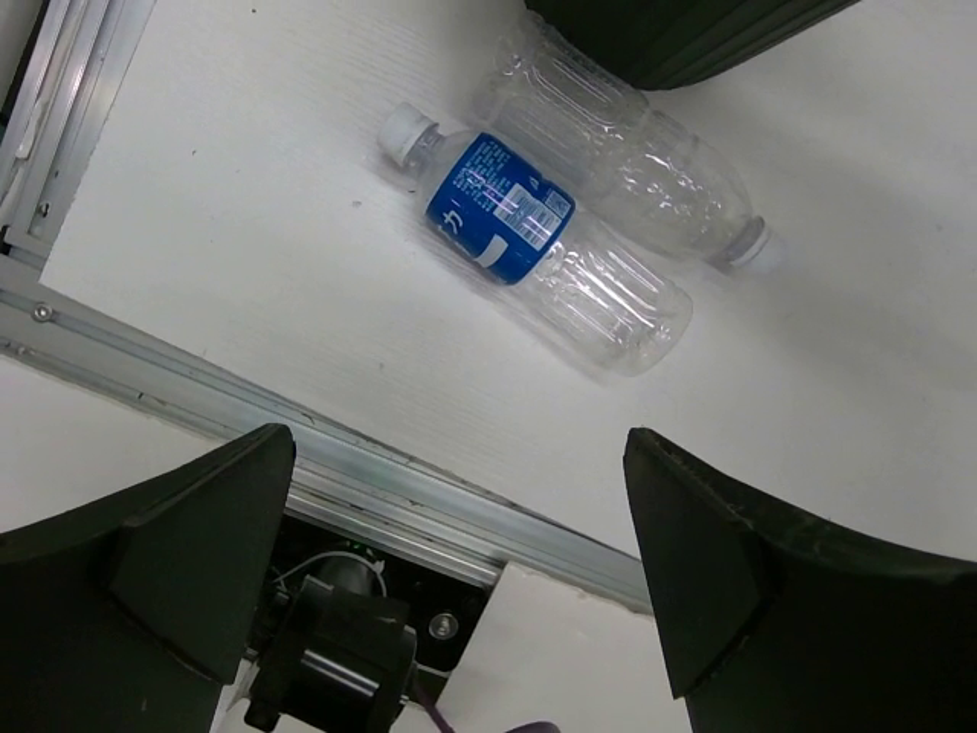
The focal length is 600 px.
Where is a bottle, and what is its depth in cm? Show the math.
Pixel: (571, 278)
Opposite edges: (388, 121), (664, 355)
Span in the image = √((664 - 388)² + (355 - 121)²) = 362 px
Physical span ≈ 21.3 cm
Depth = focal length · physical span / span in the image = 600 · 21.3 / 362 = 35.3 cm
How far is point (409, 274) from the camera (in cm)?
38.7
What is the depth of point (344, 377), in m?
0.40
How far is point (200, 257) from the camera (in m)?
0.37
